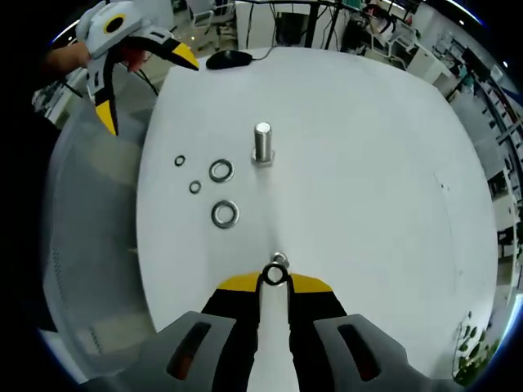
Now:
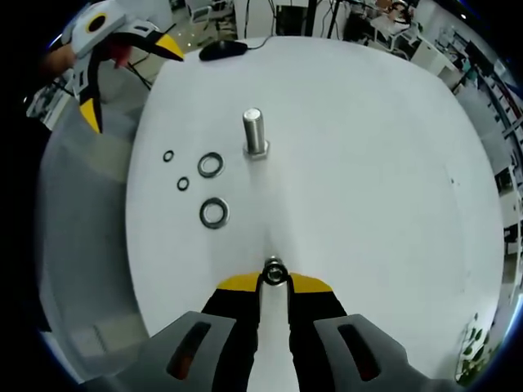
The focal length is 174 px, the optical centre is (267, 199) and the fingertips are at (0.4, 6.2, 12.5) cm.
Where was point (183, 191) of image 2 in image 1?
[195, 194]
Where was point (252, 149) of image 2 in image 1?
[260, 158]
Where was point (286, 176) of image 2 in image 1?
[289, 182]
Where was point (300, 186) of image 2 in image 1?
[301, 191]
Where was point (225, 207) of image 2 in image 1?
[235, 209]
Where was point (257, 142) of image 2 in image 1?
[265, 152]
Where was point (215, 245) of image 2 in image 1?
[225, 244]
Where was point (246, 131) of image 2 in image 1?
[256, 141]
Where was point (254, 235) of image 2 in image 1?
[260, 236]
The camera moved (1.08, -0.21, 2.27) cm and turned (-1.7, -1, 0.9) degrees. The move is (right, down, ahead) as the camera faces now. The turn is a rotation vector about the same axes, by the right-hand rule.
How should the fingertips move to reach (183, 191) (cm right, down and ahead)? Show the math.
In image 1: (195, 194)
Lens distortion: too large to triangulate
Depth ≈ 19.8 cm
Right of the camera ≈ -10.5 cm
Down from the camera ≈ -1.0 cm
From the fingertips = (right, down, depth) − fingertips = (-10.5, -1.0, 19.8) − (0.4, 6.2, 12.5) = (-10.9, -7.2, 7.3) cm
Between the fingers? no
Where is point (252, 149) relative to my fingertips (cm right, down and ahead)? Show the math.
In image 1: (260, 158)
Lens distortion: small
With the camera's turn undone = (260, 158) rotated by (1.7, 1, -0.9) degrees = (262, 153)
Shift in x = 262 − 252 = 10 px
Pixels from centre = 262 − 267 = -5 px
Depth = (focal length × move right − pixels from centre × move ahead) ÷ shift = (174 × 1.08 − (-5) × 2.27) ÷ 10 = (187.92 − (-11.35)) ÷ 10 = 199.27 ÷ 10 = 19.9 cm
Right of the camera ≈ -1.8 cm
Down from the camera ≈ -5.9 cm
From the fingertips = (right, down, depth) − fingertips = (-1.8, -5.9, 19.9) − (0.4, 6.2, 12.5) = (-2.2, -12.1, 7.4) cm
Between the fingers? no
